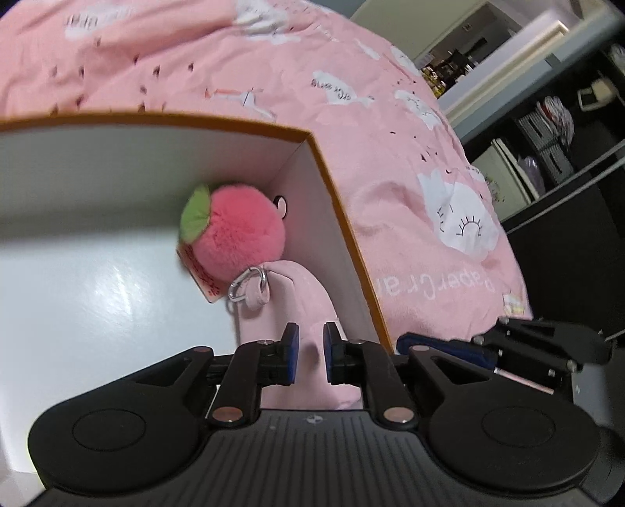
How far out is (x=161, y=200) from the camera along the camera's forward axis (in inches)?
9.01

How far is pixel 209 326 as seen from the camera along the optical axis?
23.3 cm

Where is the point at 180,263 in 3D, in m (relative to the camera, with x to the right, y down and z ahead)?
(-0.118, 0.002, 0.239)

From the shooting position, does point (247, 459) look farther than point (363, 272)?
No

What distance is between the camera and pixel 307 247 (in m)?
0.240

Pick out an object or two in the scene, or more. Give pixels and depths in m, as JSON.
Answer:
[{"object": "box wall", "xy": [332, 249], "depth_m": 0.216}, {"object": "pompom", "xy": [234, 231], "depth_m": 0.214}, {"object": "pouch", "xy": [291, 300], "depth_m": 0.196}]

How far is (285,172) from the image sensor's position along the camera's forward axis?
0.811ft

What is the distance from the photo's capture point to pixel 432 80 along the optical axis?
317.5 cm

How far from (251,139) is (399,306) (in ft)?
0.616

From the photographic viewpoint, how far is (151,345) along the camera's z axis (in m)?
0.199

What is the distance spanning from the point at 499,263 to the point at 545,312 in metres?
1.487

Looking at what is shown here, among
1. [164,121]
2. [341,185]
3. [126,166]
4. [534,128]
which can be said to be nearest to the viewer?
[164,121]

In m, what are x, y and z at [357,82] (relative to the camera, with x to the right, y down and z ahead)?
(0.107, -0.441, 0.617)

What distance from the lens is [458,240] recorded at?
430mm

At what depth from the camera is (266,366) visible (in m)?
0.096

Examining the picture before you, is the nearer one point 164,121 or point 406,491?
point 406,491

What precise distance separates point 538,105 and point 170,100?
7.279 ft

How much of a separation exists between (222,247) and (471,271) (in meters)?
0.251
